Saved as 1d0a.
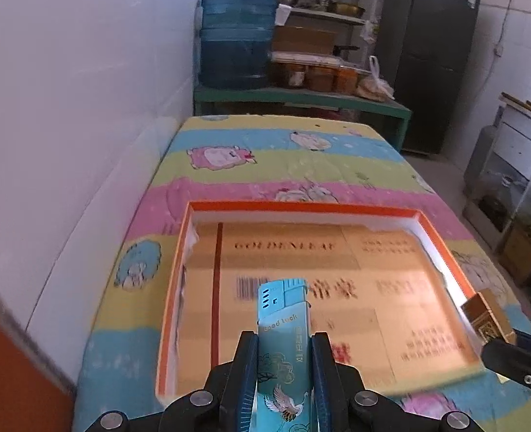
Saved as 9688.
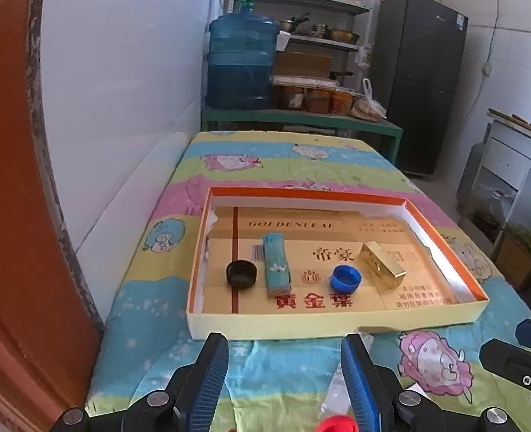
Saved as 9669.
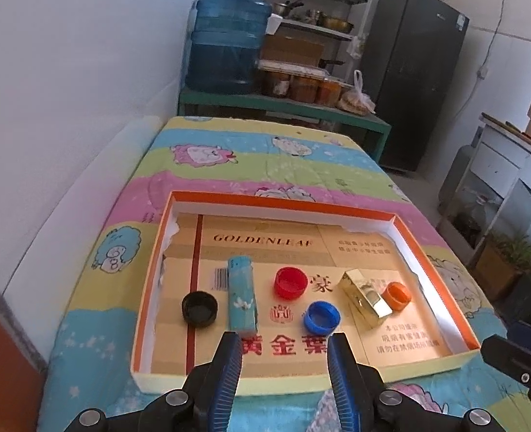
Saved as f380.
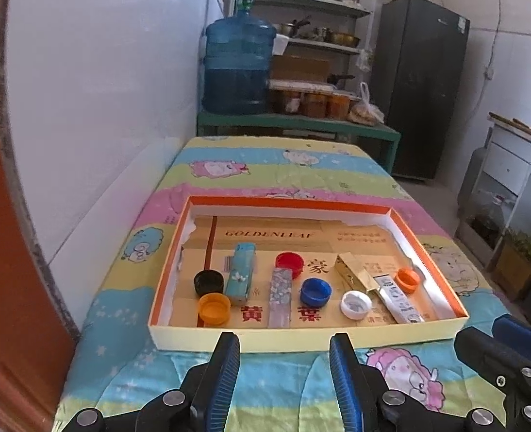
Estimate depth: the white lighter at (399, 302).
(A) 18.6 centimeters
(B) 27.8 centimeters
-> B
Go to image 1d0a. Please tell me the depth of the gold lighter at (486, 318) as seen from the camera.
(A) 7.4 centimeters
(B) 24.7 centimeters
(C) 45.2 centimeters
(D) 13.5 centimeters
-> D
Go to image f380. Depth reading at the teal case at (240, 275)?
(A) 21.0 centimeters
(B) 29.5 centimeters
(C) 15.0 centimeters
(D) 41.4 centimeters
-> B
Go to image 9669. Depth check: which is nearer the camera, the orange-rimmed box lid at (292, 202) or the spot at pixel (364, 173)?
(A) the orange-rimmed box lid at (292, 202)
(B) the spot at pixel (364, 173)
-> A
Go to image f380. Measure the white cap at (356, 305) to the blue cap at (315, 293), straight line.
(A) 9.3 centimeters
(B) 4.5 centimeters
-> B
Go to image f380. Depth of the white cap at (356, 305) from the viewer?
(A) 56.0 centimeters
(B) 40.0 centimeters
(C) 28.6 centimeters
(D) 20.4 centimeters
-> C
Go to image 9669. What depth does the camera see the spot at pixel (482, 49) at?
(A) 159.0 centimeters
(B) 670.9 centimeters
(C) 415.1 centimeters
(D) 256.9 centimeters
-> A
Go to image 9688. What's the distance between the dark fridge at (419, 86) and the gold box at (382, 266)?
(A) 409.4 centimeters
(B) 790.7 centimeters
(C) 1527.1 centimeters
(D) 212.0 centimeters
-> D
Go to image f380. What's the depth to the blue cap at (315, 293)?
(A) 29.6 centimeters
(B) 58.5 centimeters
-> A
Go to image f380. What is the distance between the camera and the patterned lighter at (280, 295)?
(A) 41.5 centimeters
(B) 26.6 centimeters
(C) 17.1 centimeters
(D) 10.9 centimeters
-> B
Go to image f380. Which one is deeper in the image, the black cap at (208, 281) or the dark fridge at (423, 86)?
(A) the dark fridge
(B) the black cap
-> A
